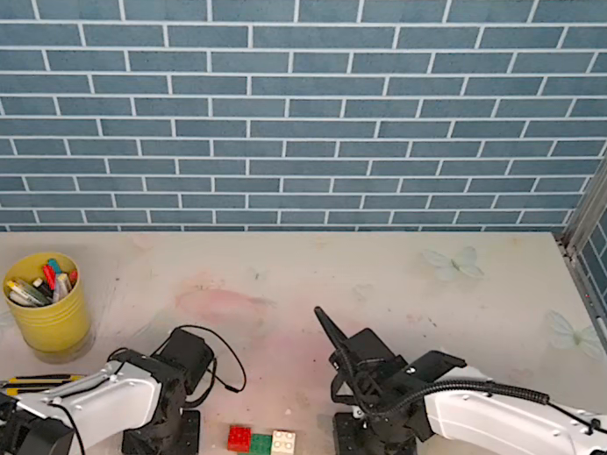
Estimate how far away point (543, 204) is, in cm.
122.3
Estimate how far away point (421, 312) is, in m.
1.133
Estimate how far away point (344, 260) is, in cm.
120.9
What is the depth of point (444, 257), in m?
1.216
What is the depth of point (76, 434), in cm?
51.5
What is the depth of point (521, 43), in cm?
97.2
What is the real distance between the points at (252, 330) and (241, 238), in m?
0.226
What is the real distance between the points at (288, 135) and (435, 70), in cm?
25.2
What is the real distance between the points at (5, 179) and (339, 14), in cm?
64.5
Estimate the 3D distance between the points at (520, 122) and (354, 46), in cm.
32.8
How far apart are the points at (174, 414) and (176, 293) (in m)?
0.440
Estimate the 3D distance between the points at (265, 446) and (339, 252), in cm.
44.2
